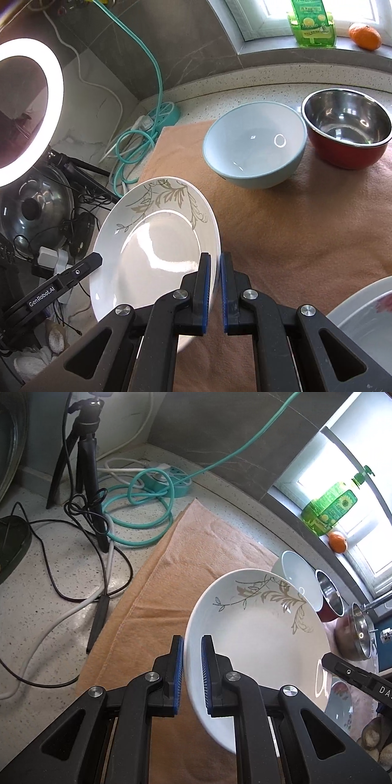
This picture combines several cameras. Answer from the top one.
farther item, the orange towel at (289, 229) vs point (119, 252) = Point (119, 252)
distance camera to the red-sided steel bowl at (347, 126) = 161 mm
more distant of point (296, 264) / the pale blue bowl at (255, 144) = The pale blue bowl at (255, 144)
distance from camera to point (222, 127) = 209 mm
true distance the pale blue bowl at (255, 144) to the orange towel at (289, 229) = 102 mm
